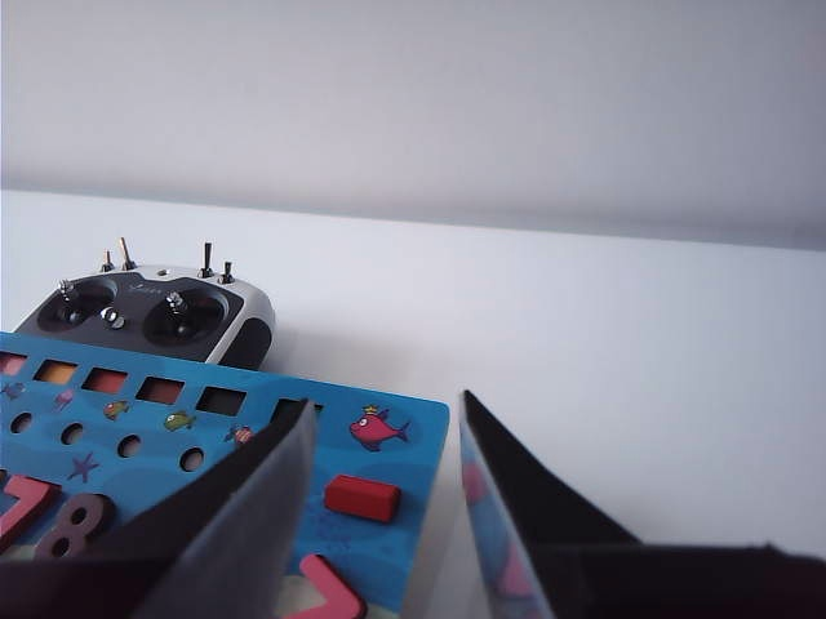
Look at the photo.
the grey radio controller at (x=149, y=316) left/right of gripper: left
axial distance tip to the grey radio controller at (x=149, y=316): 22.7 centimetres
